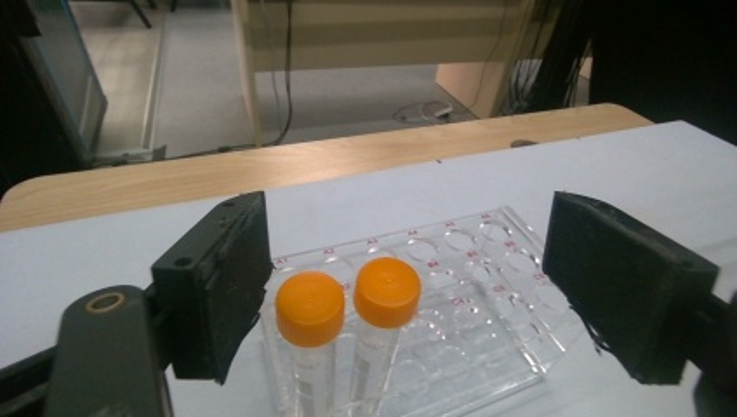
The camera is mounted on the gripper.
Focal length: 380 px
Verify: width of the orange cap at (x=310, y=299) > 33 millimeters?
nope
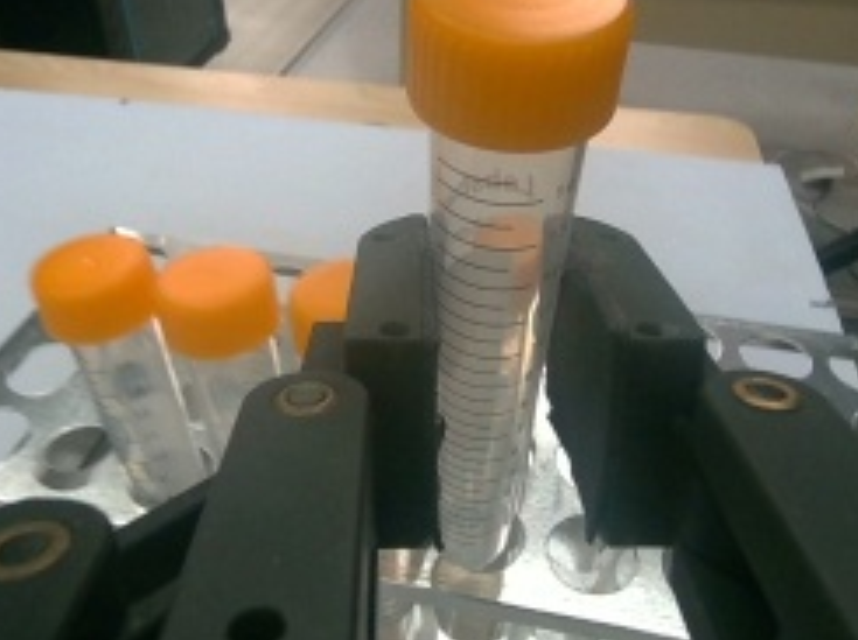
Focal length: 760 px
Verify: width of the cap at (x=96, y=274) > 30 millimeters?
nope
